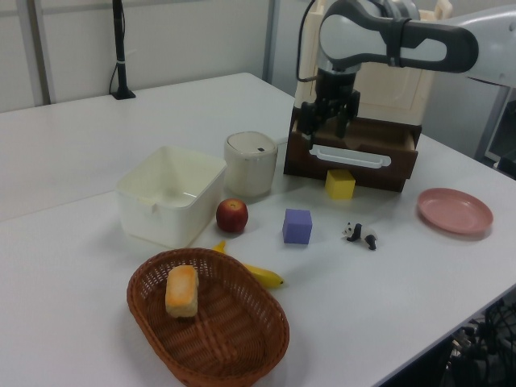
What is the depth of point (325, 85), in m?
0.930
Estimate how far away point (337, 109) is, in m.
0.987
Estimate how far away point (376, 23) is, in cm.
70.3
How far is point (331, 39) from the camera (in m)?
0.753
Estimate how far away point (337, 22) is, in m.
0.739
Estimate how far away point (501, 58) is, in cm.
62.5
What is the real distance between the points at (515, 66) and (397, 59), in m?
0.152
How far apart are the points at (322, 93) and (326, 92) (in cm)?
1.1
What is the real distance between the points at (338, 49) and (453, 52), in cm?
17.6
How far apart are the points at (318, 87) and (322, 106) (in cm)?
3.7
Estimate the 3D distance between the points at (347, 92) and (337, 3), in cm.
21.2
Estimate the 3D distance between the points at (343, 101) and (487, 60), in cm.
37.4
